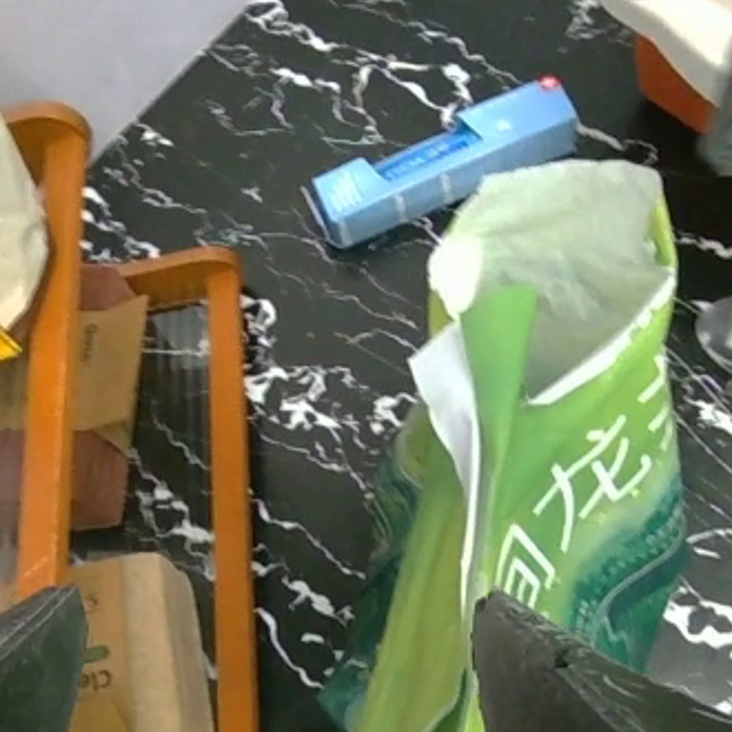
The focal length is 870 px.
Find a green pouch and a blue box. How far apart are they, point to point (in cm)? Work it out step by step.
Green pouch: pixel (542, 491), depth ≈ 27.2 cm
Blue box: pixel (524, 125), depth ≈ 52.1 cm
Difference in the image plane ≈ 23.3 cm
Depth difference = 52.1 - 27.2 = 24.9 cm
Distance = √(difference in the image plane² + depth difference²) = √(23.3² + 24.9²) = 34.1 cm
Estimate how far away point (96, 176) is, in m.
0.643
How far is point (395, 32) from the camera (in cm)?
61.7
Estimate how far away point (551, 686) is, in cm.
10.5
